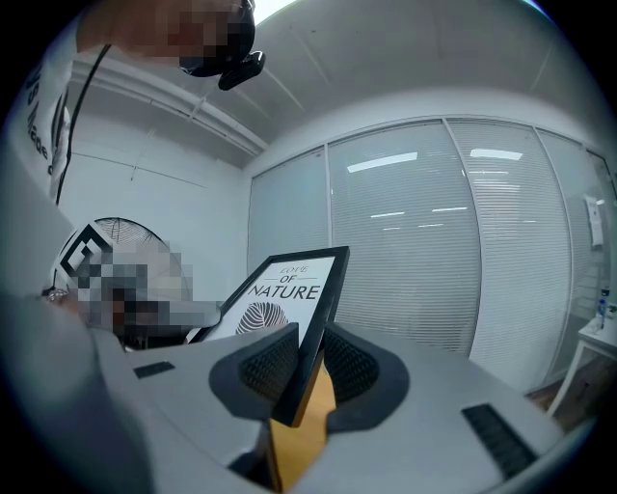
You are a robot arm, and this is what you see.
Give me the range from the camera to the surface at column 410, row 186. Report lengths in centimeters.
The depth is 90.5cm.

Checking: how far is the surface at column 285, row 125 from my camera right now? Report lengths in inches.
The surface at column 285, row 125 sits about 63.4in away.

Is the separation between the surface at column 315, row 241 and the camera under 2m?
yes

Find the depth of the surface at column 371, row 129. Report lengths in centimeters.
Approximately 104.4cm.

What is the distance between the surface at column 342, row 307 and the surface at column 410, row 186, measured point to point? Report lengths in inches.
The distance is about 41.9in.

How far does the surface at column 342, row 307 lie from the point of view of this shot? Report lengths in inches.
43.7in from the camera.

